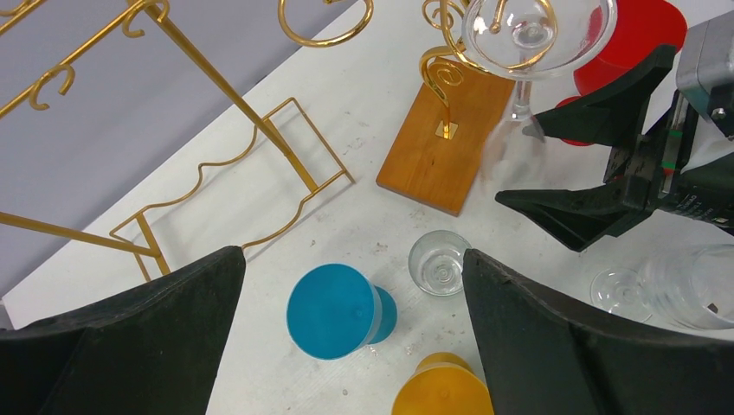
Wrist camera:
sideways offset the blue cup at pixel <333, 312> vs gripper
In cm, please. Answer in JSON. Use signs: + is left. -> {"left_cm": 2.6}
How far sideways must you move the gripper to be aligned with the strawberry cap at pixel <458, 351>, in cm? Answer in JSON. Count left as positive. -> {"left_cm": null}
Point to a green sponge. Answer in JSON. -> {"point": null}
